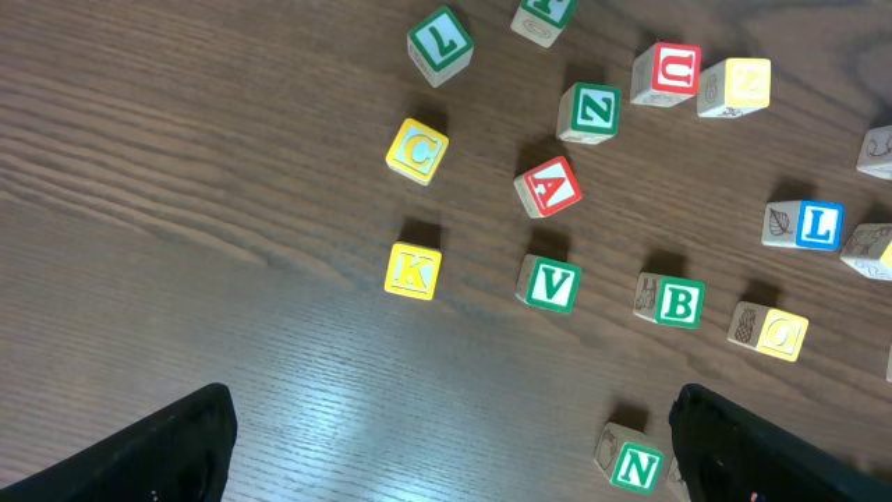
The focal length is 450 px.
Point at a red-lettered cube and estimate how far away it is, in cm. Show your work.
Position in the image: (547, 187)
Endpoints: (538, 168), (559, 210)
Size in the image = √((559 - 538)² + (210 - 168)²) = 47 px
True size ≈ 2.9 cm
Distance = focal length × true size / size in the image = 450 × 2.9 / 47 = 27.8 cm
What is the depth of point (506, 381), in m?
0.313
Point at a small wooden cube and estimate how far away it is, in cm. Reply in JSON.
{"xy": [735, 82], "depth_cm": 28.2}
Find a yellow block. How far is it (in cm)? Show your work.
Position in the image: (413, 269)
Endpoints: (407, 296), (417, 247)
Size in the image = √((417 - 407)² + (296 - 247)²) = 50 px
True size ≈ 3.0 cm
Distance = focal length × true size / size in the image = 450 × 3.0 / 50 = 27.0 cm
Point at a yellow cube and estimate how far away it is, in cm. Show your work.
Position in the image: (420, 145)
Endpoints: (405, 174), (428, 128)
Size in the image = √((428 - 405)² + (174 - 128)²) = 51 px
True size ≈ 3.1 cm
Distance = focal length × true size / size in the image = 450 × 3.1 / 51 = 27.4 cm
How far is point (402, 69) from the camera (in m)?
0.298
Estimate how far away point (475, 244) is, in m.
0.307
